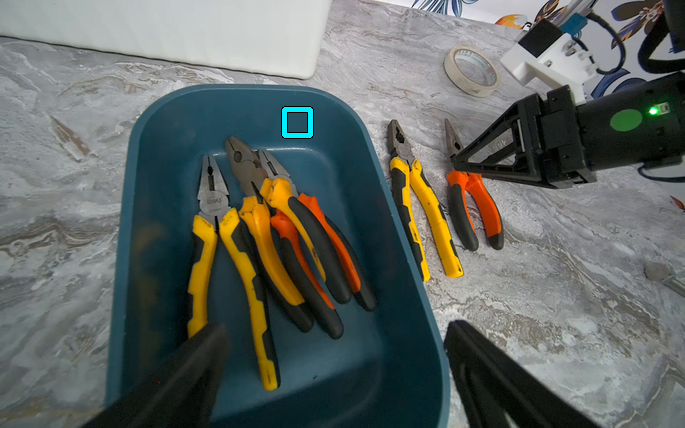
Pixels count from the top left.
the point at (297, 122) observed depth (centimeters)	22.6
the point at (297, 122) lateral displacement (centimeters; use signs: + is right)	-3.9
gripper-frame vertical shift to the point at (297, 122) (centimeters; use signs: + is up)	+4.9
